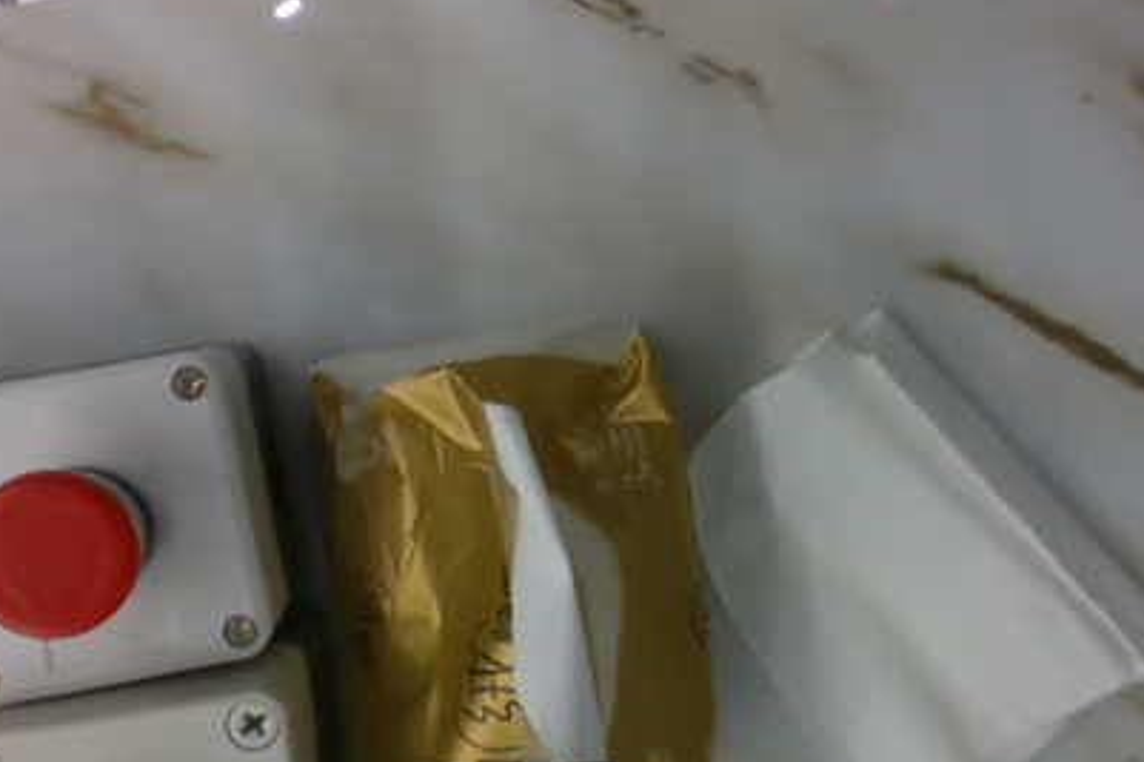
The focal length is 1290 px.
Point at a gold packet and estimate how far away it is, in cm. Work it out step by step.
Pixel: (435, 714)
Edge pixels: (338, 595), (696, 560)
Size in pixels = sqrt((696 - 338)**2 + (595 - 560)**2) = 360 px
Actual size ~ 9.2 cm
Depth = focal length * actual size / size in pixels = 1290 * 9.2 / 360 = 33.0 cm
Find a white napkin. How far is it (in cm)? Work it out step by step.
Pixel: (942, 620)
Edge pixels: (750, 394), (1042, 746)
Size in pixels = sqrt((1042 - 750)**2 + (746 - 394)**2) = 457 px
Actual size ~ 13.5 cm
Depth = focal length * actual size / size in pixels = 1290 * 13.5 / 457 = 38.1 cm
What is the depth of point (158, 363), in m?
0.286
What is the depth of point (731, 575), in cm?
35.7
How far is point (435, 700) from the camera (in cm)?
31.8
